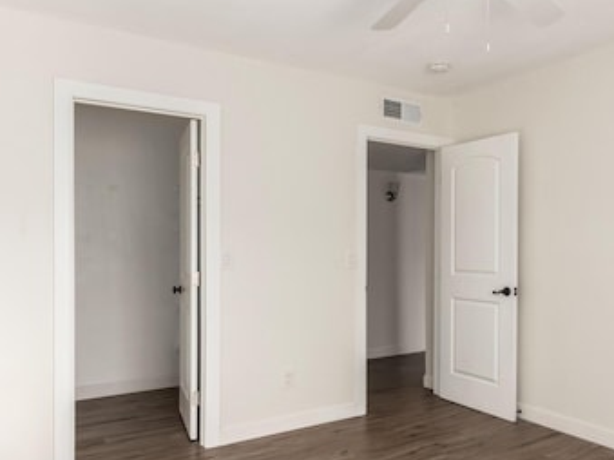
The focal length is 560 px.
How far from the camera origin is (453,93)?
4.32 m

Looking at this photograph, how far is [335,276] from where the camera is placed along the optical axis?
13.0 feet

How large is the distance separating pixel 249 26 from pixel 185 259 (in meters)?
1.57

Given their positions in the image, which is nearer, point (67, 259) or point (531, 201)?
point (67, 259)

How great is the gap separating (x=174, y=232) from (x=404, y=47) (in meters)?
2.85

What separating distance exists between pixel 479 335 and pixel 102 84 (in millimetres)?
2967

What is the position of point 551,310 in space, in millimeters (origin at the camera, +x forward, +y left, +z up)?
(3576, -1662, -547)

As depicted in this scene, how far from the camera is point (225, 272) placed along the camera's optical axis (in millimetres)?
3595

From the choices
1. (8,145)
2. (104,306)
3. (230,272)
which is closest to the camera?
(8,145)

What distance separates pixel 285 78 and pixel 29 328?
2.14 m

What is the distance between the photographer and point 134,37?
11.1ft

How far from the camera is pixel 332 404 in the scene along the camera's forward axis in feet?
12.9

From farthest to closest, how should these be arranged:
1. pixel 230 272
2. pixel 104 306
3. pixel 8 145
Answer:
1. pixel 104 306
2. pixel 230 272
3. pixel 8 145

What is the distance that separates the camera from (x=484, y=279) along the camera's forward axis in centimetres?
395

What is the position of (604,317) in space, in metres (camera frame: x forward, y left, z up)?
(3.23, -1.84, -0.54)

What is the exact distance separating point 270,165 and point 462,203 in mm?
1496

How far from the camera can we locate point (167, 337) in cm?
517

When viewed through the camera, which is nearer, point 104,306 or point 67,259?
point 67,259

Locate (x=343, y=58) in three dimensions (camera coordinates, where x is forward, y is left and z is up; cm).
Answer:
(363, -25, 110)

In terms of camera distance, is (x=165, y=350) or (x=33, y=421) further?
(x=165, y=350)

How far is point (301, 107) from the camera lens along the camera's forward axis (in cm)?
388

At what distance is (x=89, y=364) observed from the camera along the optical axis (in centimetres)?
485

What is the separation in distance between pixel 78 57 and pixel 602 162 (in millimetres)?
3090
